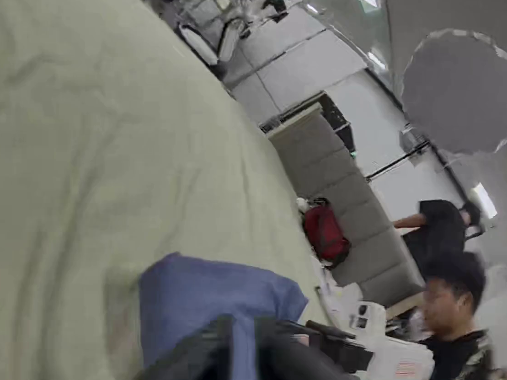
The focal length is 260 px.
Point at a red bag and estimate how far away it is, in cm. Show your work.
Pixel: (324, 233)
Edge pixels: (311, 207), (340, 263)
Apparent span = √((340 - 311)² + (263 - 207)²) = 63 px
Real span ≈ 27.1 cm
Distance = focal length · real span / apparent span = 260 · 27.1 / 63 = 111.8 cm
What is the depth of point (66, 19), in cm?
25.2
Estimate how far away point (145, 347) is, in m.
0.160
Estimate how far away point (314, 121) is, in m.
1.408
